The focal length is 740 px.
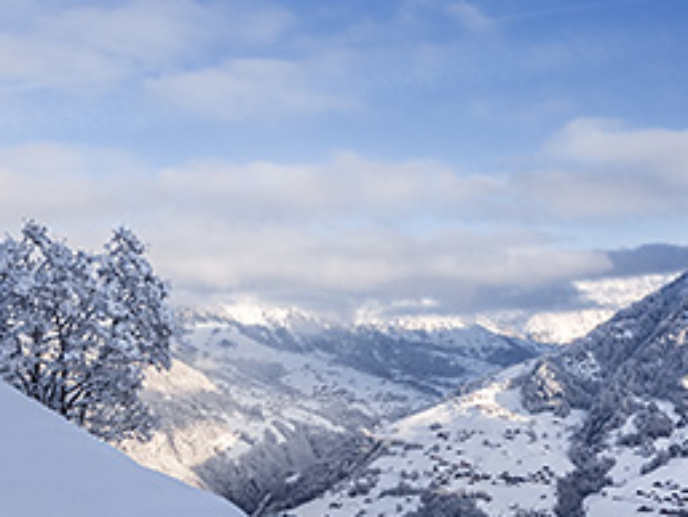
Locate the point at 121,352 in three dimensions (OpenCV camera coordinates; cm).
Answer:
(-731, 296, 2439)

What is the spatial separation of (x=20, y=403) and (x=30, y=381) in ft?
43.2

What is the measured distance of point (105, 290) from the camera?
2450 centimetres

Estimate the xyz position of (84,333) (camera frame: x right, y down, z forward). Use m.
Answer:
(-8.64, 2.38, 24.59)

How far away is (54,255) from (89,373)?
4104 millimetres

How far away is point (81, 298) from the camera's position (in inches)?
954

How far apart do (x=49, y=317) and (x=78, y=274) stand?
167cm

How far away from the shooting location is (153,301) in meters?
25.3

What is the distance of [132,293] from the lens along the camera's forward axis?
2510 centimetres

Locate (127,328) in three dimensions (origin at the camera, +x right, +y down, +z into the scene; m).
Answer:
(-7.17, 2.18, 24.42)

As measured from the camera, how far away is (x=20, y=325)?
80.2 feet

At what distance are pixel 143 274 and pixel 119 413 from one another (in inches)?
194

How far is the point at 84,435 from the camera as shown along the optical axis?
1125 centimetres

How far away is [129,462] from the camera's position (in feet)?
34.1

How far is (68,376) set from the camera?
81.4 feet

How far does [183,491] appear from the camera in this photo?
29.3ft
